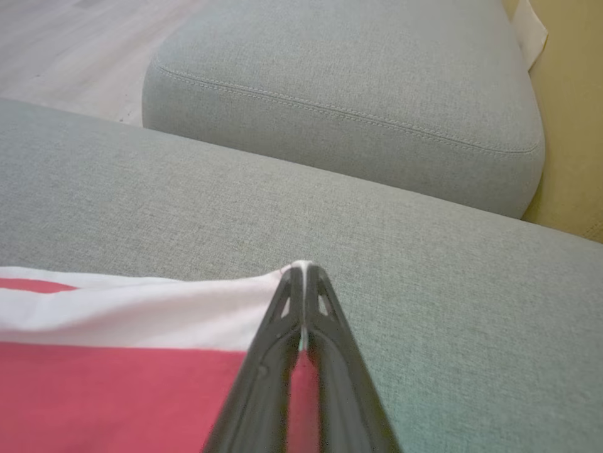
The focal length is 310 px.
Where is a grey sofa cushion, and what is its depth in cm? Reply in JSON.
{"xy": [370, 90], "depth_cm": 37.8}
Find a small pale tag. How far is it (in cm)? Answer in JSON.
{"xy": [529, 29], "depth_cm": 58.5}
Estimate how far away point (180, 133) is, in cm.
42.9
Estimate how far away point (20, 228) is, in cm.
18.5
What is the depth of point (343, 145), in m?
0.387
